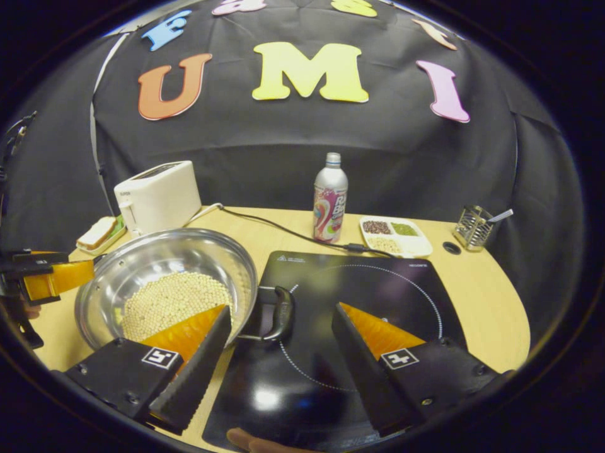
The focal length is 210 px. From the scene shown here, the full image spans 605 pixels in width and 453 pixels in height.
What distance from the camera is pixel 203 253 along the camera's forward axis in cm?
31.5

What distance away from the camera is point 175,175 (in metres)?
0.409

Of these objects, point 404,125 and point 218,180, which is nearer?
point 404,125

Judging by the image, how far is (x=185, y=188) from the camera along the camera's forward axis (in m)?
0.464

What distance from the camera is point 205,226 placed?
1.569 feet

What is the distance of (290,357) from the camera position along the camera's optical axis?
165 millimetres

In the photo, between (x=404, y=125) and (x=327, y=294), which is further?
(x=404, y=125)

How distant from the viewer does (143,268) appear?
275mm

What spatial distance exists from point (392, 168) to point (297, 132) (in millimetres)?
328

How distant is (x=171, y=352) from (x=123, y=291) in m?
0.299

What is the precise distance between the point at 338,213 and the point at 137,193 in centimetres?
42.2

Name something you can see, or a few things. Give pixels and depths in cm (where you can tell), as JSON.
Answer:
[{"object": "bottle", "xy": [329, 198], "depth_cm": 37.8}, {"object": "sandwich plate", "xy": [98, 233]}, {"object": "divided dish", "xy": [394, 235], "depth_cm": 43.4}, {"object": "pot", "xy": [165, 285], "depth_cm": 26.8}, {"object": "toaster", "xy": [155, 196], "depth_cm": 34.8}, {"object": "induction cooktop", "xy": [355, 296], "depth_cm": 24.3}]

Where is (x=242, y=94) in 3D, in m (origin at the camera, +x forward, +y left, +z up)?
(0.497, 0.175, 0.486)

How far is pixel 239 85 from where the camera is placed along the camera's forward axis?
1.568ft

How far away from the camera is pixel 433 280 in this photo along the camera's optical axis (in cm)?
25.6

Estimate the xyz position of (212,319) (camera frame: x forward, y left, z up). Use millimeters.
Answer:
(110, 58, -70)

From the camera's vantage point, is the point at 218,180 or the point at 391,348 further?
the point at 218,180

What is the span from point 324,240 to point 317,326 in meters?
0.244
